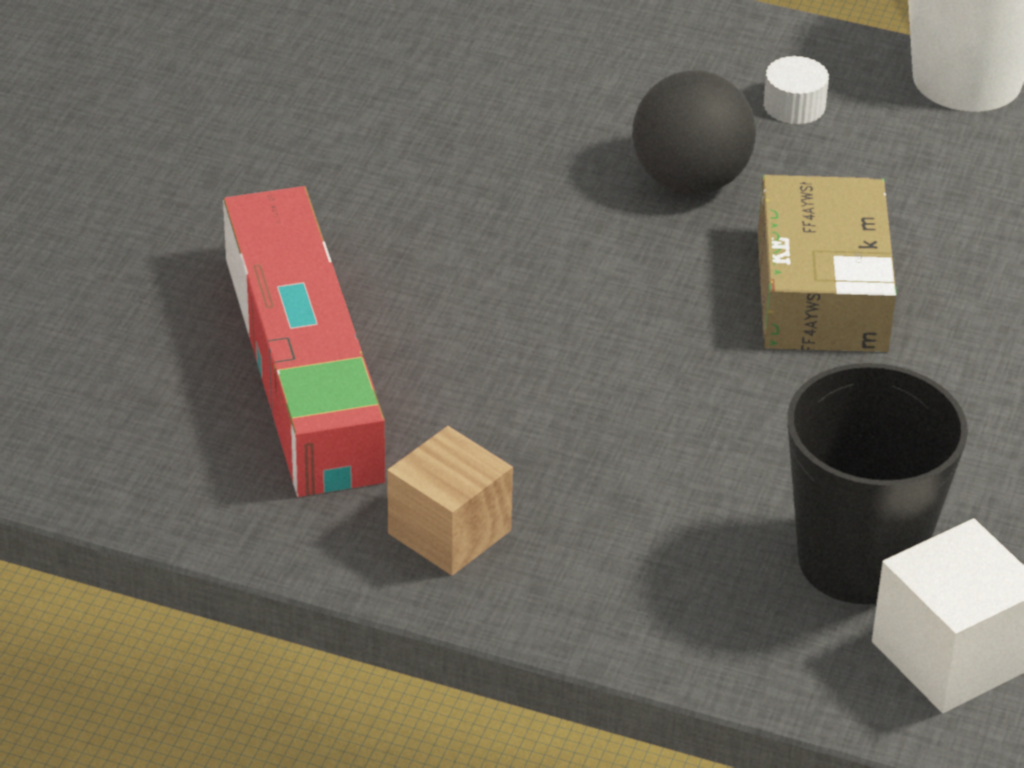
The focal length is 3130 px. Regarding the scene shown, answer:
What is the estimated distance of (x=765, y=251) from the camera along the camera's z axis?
161.7cm

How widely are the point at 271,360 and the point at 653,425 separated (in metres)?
0.193

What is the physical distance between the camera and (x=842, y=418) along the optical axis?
1476mm

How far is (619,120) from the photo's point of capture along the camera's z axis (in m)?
1.749

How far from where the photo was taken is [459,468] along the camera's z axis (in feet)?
4.838

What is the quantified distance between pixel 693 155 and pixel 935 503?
0.302 meters

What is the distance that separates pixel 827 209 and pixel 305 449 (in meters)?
0.319

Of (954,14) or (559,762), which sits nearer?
(954,14)

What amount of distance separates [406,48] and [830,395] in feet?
1.439

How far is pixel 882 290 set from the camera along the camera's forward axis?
158.1 centimetres

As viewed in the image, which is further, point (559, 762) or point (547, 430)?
point (559, 762)

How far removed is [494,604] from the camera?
1467 mm

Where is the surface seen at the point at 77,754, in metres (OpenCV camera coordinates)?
(-0.338, 0.288, 2.432)

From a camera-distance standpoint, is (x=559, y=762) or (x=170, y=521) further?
(x=559, y=762)

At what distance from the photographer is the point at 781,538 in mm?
1504

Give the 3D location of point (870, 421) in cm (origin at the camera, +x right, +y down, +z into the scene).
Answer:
(17.0, 1.8, 147.9)

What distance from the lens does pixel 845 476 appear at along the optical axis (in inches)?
55.38
